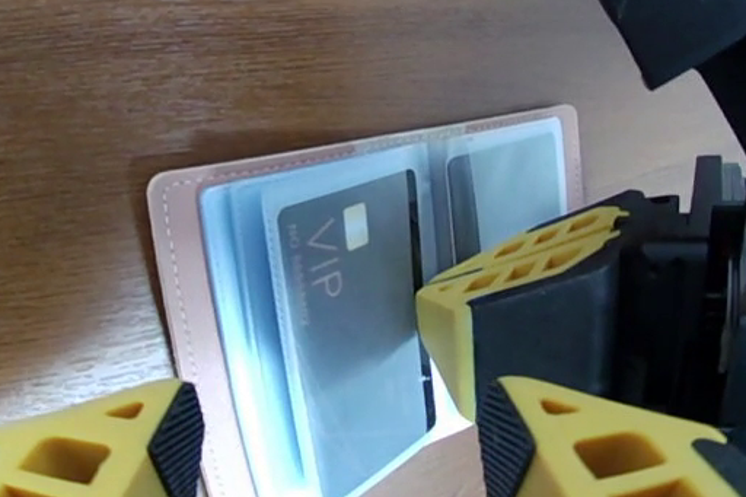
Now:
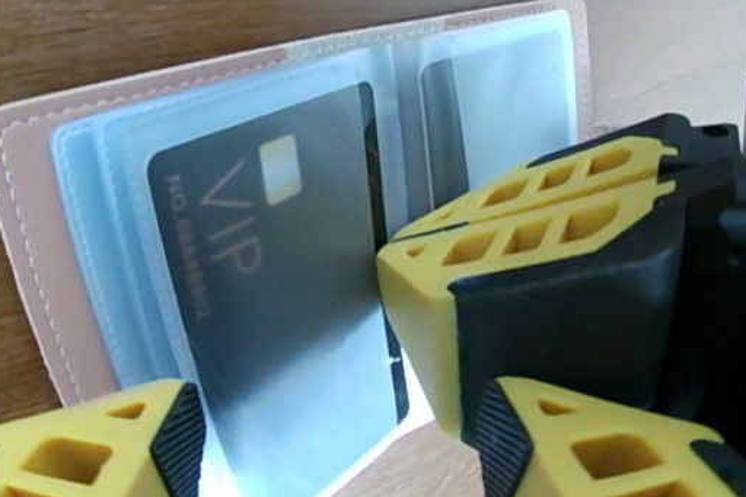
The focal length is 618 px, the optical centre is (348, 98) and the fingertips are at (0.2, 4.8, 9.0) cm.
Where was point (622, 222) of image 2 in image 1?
[583, 254]
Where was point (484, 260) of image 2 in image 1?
[491, 286]
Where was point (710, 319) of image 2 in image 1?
[642, 315]
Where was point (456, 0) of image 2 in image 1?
[475, 110]
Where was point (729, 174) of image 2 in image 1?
[655, 222]
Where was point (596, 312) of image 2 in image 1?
[562, 308]
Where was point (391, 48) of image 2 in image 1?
[426, 146]
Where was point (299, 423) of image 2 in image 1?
[357, 414]
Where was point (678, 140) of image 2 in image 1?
[631, 207]
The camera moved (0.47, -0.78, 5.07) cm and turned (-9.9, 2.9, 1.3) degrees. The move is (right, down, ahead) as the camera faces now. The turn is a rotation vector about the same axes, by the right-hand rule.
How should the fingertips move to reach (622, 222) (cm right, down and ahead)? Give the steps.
In image 1: (583, 254)
Lens distortion: small
Corrected for the turn = (583, 254) rotated by (9.9, -2.9, -1.3) degrees = (544, 138)
Shift in y = 138 - 222 = -84 px
Pixels from centre = 138 - 98 = 40 px
Depth = (focal length * move down - pixels from centre * move ahead) / shift = (618 * (-0.78) - 40 * 5.07) / (-84) = (-482.04 - 202.8) / (-84) = -684.84 / (-84) = 8.2 cm
Right of the camera: about 4.0 cm
Down from the camera: about 1.8 cm
From the fingertips = (right, down, depth) - fingertips = (4.0, 1.8, 8.2) - (0.2, 4.8, 9.0) = (3.8, -3.0, -0.8) cm
Between the fingers? no
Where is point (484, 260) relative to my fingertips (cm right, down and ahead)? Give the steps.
In image 1: (491, 286)
Lens distortion: small
Corrected for the turn = (491, 286) rotated by (9.9, -2.9, -1.3) degrees = (457, 170)
Shift in y = 170 - 260 = -90 px
Pixels from centre = 170 - 98 = 72 px
Depth = (focal length * move down - pixels from centre * move ahead) / shift = (618 * (-0.78) - 72 * 5.07) / (-90) = (-482.04 - 365.04) / (-90) = -847.08 / (-90) = 9.4 cm
Right of the camera: about 2.2 cm
Down from the camera: about 2.6 cm
From the fingertips = (right, down, depth) - fingertips = (2.2, 2.6, 9.4) - (0.2, 4.8, 9.0) = (2.0, -2.2, 0.4) cm
Between the fingers? no
